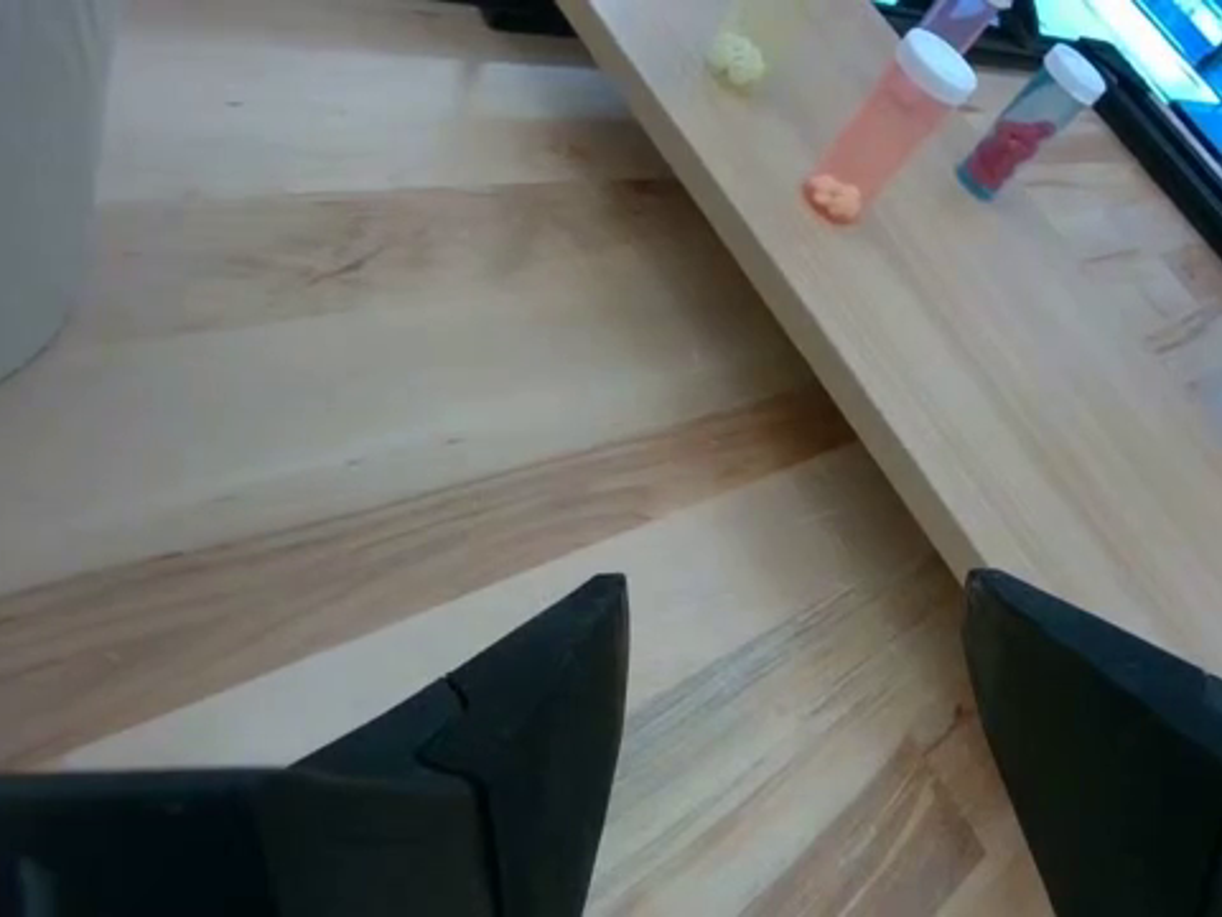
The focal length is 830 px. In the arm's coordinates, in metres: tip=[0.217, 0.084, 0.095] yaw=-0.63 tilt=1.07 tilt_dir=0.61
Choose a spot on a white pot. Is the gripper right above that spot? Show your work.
White pot: at (3, 59)
Going straight down, the gripper lands at: (516, 797)
Error right in the picture ≈ -0.122 m
Error up in the picture ≈ 0.078 m
Picture right, in the arm's axes = (cos(yaw), sin(yaw)) = (cos(-0.63), sin(-0.63)) = (0.808, -0.589)
Picture up, in the arm's axes = (-sin(yaw), cos(yaw)) = (0.589, 0.808)
Move = error right × picture right + error up × picture up = -0.122 × (0.808, -0.589) + 0.078 × (0.589, 0.808) = (-0.053, 0.135) m
Target = tip + move = (0.217, 0.084) + (-0.053, 0.135) = (0.164, 0.219) m
Distance to move = √((-0.053)² + 0.135²) = 0.145 m
Lined up (within 0.02 m)? 0.145 ≥ 0.02, so no
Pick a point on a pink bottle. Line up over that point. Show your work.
Pink bottle: at (925, 85)
Going straight down, the gripper lands at: (516, 797)
Error right in the picture ≈ 0.063 m
Error up in the picture ≈ 0.192 m
Picture right, in the arm's axes = (cos(yaw), sin(yaw)) = (cos(-0.63), sin(-0.63)) = (0.808, -0.589)
Picture up, in the arm's axes = (-sin(yaw), cos(yaw)) = (0.589, 0.808)
Move = error right × picture right + error up × picture up = 0.063 × (0.808, -0.589) + 0.192 × (0.589, 0.808) = (0.164, 0.118) m
Target = tip + move = (0.217, 0.084) + (0.164, 0.118) = (0.381, 0.202) m
Distance to move = √(0.164² + 0.118²) = 0.202 m
Lined up already (within 0.02 m)? 0.202 ≥ 0.02, so no
